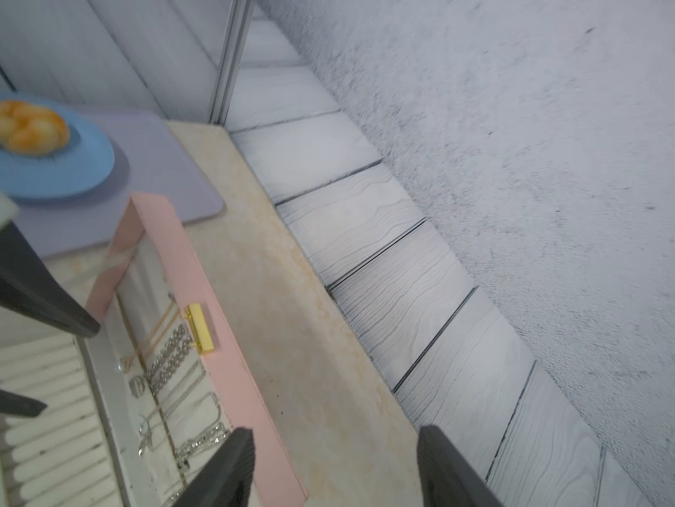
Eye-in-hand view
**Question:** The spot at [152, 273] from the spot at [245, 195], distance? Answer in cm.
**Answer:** 40.2

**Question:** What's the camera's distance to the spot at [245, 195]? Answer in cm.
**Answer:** 61.3

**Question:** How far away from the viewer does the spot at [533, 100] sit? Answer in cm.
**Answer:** 50.7

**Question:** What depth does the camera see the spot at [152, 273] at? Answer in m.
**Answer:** 0.235

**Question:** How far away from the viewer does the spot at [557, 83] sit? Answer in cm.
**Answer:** 48.4

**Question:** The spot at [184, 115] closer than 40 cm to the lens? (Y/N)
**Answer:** N

